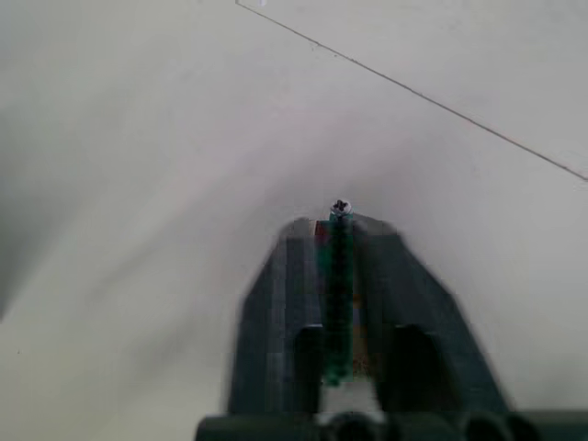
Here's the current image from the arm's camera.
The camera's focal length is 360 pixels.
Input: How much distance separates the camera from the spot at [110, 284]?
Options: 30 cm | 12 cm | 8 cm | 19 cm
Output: 12 cm
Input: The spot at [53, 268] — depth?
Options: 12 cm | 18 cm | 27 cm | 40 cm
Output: 12 cm
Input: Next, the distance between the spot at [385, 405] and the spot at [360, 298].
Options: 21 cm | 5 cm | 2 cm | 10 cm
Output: 2 cm
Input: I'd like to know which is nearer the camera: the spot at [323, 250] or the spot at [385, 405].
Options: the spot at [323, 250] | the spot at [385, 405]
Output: the spot at [385, 405]
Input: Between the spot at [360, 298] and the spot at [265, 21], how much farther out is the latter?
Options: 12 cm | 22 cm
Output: 12 cm
